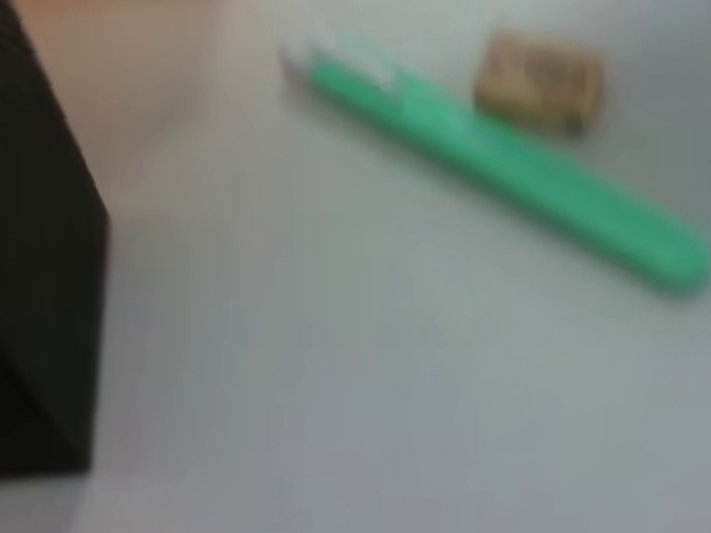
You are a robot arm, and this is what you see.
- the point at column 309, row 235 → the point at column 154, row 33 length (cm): 8.7
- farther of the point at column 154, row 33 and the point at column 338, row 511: point at column 154, row 33
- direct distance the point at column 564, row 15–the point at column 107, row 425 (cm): 17.4
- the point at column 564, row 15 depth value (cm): 36.0
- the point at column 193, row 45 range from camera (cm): 36.4
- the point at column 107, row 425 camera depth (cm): 30.4
